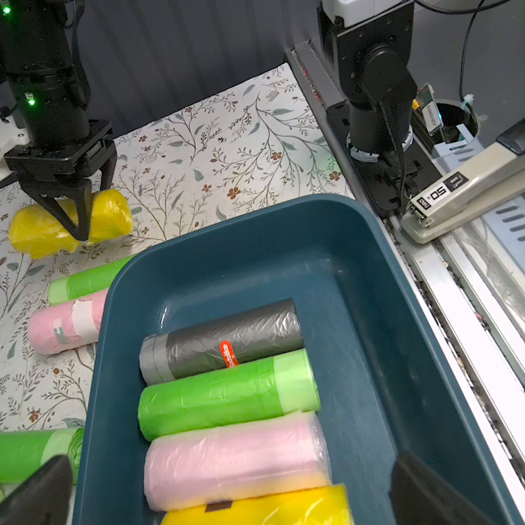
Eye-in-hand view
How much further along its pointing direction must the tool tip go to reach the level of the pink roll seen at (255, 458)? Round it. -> around 8 cm
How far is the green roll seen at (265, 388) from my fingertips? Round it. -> around 15 cm
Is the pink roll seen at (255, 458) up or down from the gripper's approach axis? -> down
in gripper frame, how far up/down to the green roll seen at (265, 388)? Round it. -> down 9 cm
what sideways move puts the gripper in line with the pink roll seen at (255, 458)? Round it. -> right 2 cm
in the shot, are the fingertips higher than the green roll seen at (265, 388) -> no
